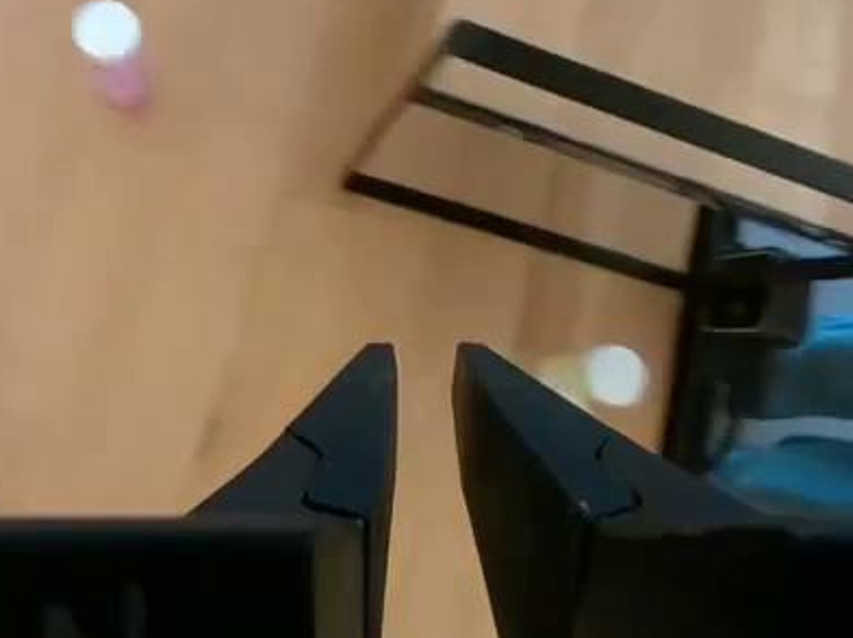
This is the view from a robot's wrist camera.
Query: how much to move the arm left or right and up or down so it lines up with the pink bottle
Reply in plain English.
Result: 4.6 in to the left and 1.9 in up, then it's aligned.
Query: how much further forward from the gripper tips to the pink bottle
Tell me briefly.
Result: Close to 8.3 in.
